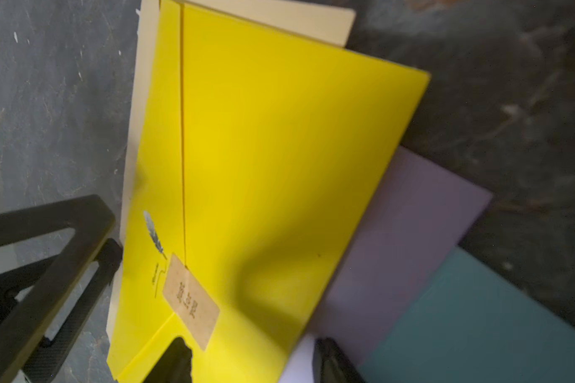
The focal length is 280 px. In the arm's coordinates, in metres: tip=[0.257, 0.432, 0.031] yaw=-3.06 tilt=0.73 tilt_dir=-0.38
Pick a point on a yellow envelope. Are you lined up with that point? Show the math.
Yellow envelope: pixel (278, 116)
Going straight down, the gripper lands at: (280, 330)
Gap right in the picture ~ -0.002 m
Gap up in the picture ~ 0.072 m
Picture right, in the arm's axes = (cos(yaw), sin(yaw)) = (cos(-3.06), sin(-3.06)) = (-0.997, -0.082)
Picture up, in the arm's axes = (-sin(yaw), cos(yaw)) = (0.082, -0.997)
Move = gap right * picture right + gap up * picture up = -0.002 * (-0.997, -0.082) + 0.072 * (0.082, -0.997) = (0.008, -0.072) m
Target = tip + move = (0.257, 0.432) + (0.008, -0.072) = (0.265, 0.360) m
Distance to move = sqrt(0.008**2 + (-0.072)**2) = 0.072 m
Lined up (within 0.02 m)? 0.072 >= 0.02, so no
